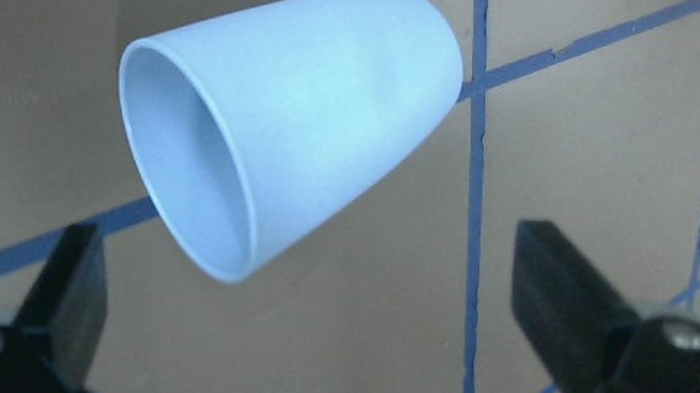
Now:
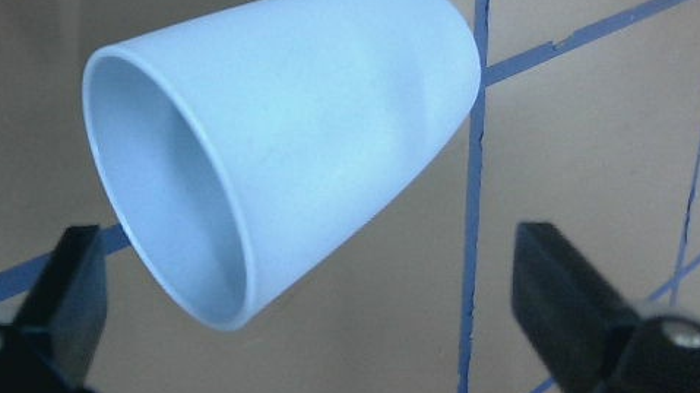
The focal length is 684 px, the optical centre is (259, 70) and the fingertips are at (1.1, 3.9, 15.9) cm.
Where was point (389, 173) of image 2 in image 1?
[376, 152]
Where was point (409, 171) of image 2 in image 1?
[396, 154]
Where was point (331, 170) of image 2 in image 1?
[324, 147]
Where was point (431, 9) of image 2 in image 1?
[419, 14]
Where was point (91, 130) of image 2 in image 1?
[125, 111]
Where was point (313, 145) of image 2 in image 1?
[309, 125]
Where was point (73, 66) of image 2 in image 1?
[112, 56]
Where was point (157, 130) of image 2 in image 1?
[181, 112]
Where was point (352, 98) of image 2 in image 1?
[345, 87]
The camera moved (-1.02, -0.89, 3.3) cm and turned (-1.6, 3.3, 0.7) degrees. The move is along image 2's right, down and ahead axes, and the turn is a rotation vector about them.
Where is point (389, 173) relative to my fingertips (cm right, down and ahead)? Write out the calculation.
Same point in image 1: (376, 152)
Lens distortion: small
With the camera's turn undone = (376, 152) rotated by (1.6, -3.3, -0.7) degrees = (336, 131)
Shift in x = 336 − 389 = -53 px
Pixels from centre = 336 − 259 = 77 px
Depth = (focal length × move right − pixels from centre × move ahead) / shift = (684 × (-1.02) − 77 × 3.3) / (-53) = (-697.68 − 254.1) / (-53) = -951.78 / (-53) = 18.0 cm
Right of the camera = (x − centre x) × depth / focal length = (389 − 259) × 18.0 / 684 = 3.4 cm
Down from the camera = (y − centre y) × depth / focal length = (173 − 70) × 18.0 / 684 = 2.7 cm
From the fingertips = (right, down, depth) − fingertips = (3.4, 2.7, 18.0) − (1.1, 3.9, 15.9) = (2.3, -1.2, 2.1) cm
Between the fingers? no
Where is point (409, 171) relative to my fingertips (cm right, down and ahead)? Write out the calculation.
Same point in image 1: (396, 154)
Lens distortion: small
With the camera's turn undone = (396, 154) rotated by (1.6, -3.3, -0.7) degrees = (356, 133)
Shift in x = 356 − 409 = -53 px
Pixels from centre = 356 − 259 = 97 px
Depth = (focal length × move right − pixels from centre × move ahead) / shift = (684 × (-1.02) − 97 × 3.3) / (-53) = (-697.68 − 320.1) / (-53) = -1017.78 / (-53) = 19.2 cm
Right of the camera = (x − centre x) × depth / focal length = (409 − 259) × 19.2 / 684 = 4.2 cm
Down from the camera = (y − centre y) × depth / focal length = (171 − 70) × 19.2 / 684 = 2.8 cm
From the fingertips = (right, down, depth) − fingertips = (4.2, 2.8, 19.2) − (1.1, 3.9, 15.9) = (3.1, -1.1, 3.3) cm
Between the fingers? no
